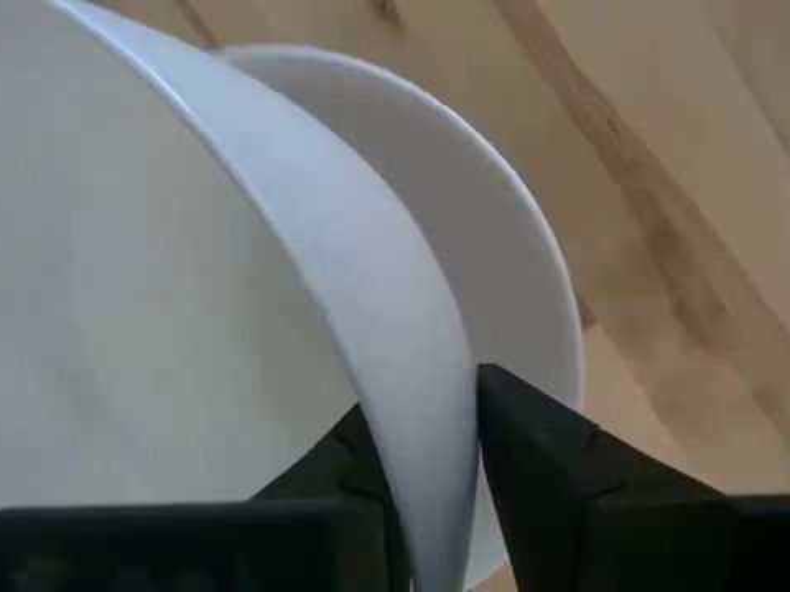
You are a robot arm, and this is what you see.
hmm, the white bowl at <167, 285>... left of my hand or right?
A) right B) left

B

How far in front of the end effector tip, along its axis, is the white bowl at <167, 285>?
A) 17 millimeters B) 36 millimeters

B

